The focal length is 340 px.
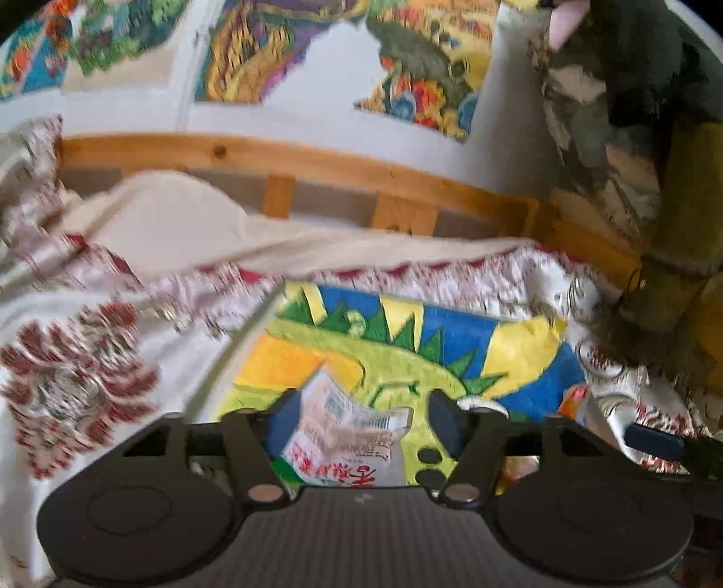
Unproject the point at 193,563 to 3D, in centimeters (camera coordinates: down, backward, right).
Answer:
(3.9, -3.7, -2.7)

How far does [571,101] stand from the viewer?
41.7 cm

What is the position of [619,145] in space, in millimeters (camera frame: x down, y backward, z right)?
(-260, -357, 393)

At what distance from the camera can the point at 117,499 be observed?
0.046 metres

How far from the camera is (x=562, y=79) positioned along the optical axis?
40.2 cm

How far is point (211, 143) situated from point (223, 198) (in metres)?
0.104

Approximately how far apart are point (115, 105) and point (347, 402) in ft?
2.069

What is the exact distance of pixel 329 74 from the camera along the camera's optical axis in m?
0.472

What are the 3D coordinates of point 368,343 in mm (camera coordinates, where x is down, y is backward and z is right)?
(32, -364, 3)

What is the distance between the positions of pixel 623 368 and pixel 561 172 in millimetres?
517

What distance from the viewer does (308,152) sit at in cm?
48.1

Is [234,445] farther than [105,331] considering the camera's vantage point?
No

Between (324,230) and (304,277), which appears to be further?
(324,230)

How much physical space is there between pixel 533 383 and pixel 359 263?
0.907 ft

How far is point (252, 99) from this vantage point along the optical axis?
18.26 inches

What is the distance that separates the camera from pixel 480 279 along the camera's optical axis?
0.481m

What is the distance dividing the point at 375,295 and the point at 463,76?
484 mm

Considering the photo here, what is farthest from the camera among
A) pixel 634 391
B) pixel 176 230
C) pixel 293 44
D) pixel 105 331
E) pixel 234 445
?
pixel 293 44

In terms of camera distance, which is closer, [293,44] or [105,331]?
[105,331]

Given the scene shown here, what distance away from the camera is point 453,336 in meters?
0.387

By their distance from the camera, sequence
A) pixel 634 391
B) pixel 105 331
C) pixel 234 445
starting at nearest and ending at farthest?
1. pixel 234 445
2. pixel 105 331
3. pixel 634 391

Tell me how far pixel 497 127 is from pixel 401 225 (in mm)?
308

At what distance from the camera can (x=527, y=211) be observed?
62.0 centimetres
